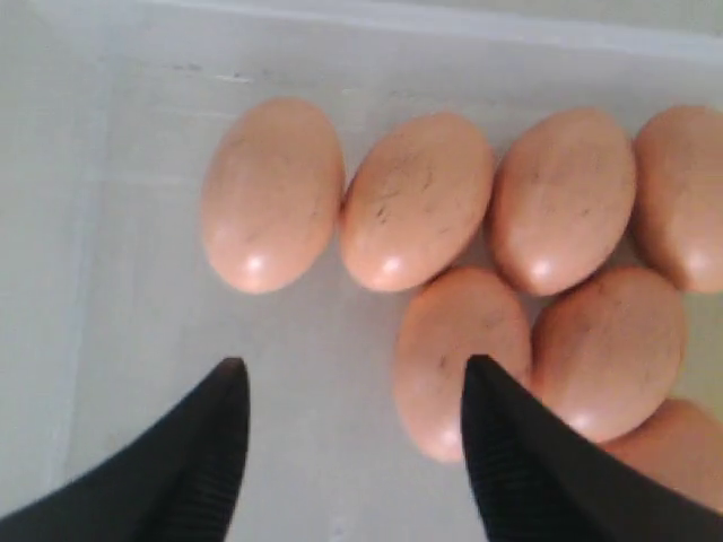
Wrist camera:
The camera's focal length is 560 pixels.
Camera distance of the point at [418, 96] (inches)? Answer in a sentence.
The point at [418, 96] sits 8.3 inches from the camera.

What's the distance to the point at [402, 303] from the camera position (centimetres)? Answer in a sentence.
Relative to the camera, the point at [402, 303] sits at a depth of 20.9 centimetres.

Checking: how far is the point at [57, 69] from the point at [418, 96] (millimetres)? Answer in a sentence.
The segment joining the point at [57, 69] and the point at [418, 96] has a length of 133 millimetres.

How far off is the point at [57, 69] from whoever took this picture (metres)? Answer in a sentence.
The point at [57, 69] appears at a camera distance of 0.205 metres.

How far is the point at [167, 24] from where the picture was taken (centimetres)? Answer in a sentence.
The distance from the camera to the point at [167, 24] is 20.7 centimetres.

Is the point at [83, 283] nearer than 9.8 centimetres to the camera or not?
no

